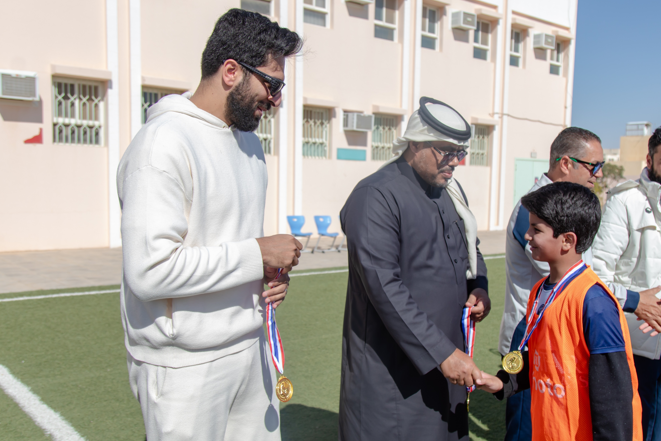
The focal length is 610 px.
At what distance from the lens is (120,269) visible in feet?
36.8

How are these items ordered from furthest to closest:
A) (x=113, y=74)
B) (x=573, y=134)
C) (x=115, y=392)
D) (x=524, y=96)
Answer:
(x=524, y=96) > (x=113, y=74) > (x=115, y=392) > (x=573, y=134)

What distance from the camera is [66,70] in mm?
12551

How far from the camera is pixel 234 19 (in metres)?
2.23

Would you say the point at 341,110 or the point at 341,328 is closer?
the point at 341,328

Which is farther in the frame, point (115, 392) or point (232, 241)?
point (115, 392)

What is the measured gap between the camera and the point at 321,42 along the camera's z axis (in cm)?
1627

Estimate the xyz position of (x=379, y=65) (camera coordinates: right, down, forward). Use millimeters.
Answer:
(1402, -4388, 17452)

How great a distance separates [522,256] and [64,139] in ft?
39.2

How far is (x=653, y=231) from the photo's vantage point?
10.5 ft

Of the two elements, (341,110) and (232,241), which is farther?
(341,110)

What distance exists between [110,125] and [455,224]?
38.9 ft

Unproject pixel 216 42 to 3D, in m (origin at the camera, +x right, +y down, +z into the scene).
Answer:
(-0.39, -0.62, 2.22)

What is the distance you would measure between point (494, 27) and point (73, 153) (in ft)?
44.6

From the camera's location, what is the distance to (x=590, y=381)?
81.6 inches

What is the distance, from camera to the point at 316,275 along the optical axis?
425 inches

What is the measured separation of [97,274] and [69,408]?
19.8ft

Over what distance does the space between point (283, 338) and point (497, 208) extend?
15.2 metres

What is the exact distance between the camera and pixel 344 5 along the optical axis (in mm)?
16632

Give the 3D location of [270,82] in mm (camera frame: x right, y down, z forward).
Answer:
(-211, -495, 2247)

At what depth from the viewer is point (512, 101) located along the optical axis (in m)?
20.7

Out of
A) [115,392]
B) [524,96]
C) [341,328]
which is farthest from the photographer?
[524,96]

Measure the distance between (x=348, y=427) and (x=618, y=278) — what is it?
180cm
